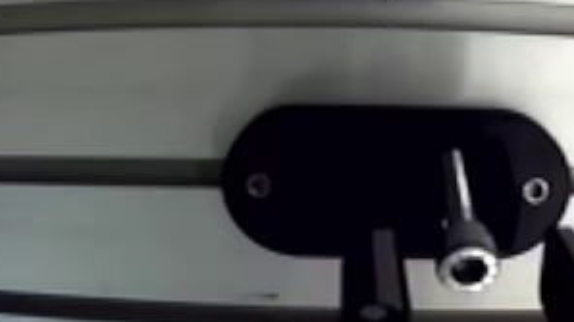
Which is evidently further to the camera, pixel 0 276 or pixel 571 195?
pixel 0 276

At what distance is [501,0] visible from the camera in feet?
0.675

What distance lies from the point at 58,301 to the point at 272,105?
0.353 feet

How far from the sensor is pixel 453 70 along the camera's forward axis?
21.4 centimetres

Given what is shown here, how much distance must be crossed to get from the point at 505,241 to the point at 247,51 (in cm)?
9.5

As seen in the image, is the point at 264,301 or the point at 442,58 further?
the point at 264,301

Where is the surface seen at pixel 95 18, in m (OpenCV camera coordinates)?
(-0.061, -0.045, 0.225)

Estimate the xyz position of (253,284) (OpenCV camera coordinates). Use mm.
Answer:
(-11, 40, 239)

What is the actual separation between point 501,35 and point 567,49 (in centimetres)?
2.1

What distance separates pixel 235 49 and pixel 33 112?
7.0cm

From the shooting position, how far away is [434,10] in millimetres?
214

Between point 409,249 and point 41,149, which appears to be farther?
point 41,149

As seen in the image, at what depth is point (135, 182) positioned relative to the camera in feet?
0.773

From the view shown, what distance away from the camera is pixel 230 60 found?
22.0 centimetres

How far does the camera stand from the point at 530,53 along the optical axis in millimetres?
210

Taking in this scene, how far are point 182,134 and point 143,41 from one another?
3.1cm

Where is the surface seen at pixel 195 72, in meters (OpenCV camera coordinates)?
(-0.028, -0.027, 0.222)

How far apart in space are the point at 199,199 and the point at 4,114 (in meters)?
0.071

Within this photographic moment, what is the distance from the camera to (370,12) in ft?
0.710

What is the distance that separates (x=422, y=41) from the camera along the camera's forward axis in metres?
0.212

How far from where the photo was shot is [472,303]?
0.235 meters
